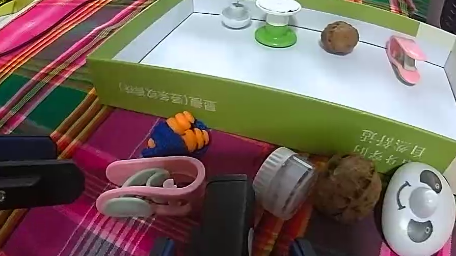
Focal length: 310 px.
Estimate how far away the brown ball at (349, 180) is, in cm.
12.8
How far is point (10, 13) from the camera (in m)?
0.338
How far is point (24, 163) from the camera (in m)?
0.103
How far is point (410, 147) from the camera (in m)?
0.129
